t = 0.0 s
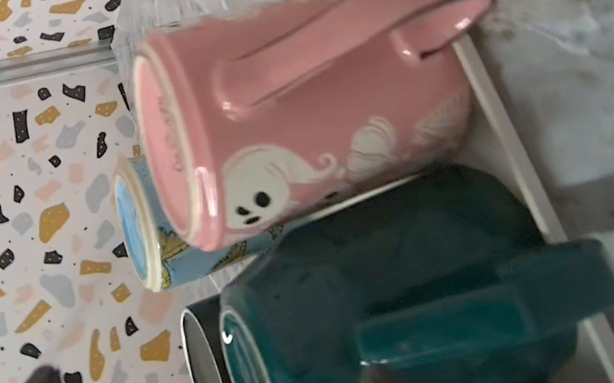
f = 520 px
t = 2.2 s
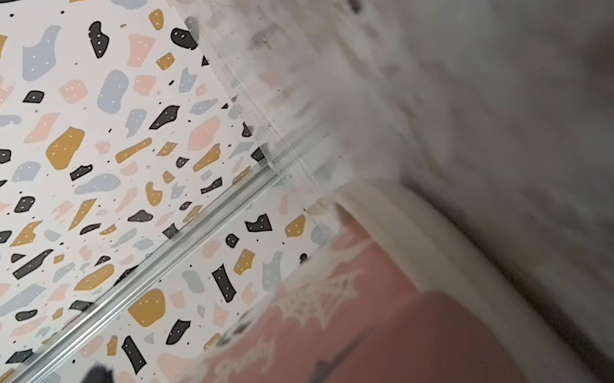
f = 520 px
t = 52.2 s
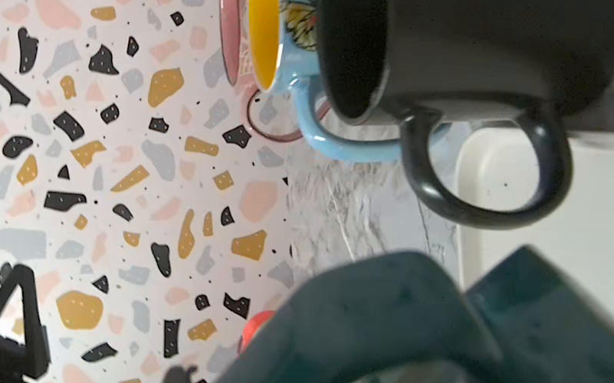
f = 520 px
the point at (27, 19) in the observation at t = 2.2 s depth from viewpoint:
38.1 centimetres
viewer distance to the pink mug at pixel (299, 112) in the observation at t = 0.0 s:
18.1 centimetres
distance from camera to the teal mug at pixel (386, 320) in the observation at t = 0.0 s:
17.3 centimetres
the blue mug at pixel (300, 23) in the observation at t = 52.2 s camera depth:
25.5 centimetres
